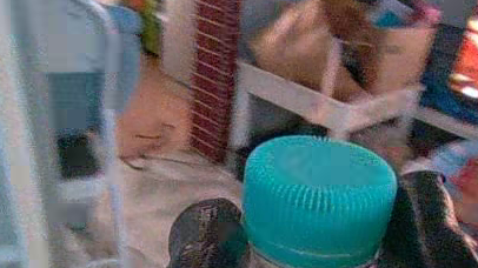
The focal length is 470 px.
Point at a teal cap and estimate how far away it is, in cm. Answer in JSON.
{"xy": [317, 194], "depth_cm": 8.1}
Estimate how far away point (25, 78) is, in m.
0.571
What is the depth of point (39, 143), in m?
0.637
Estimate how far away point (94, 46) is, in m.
0.792
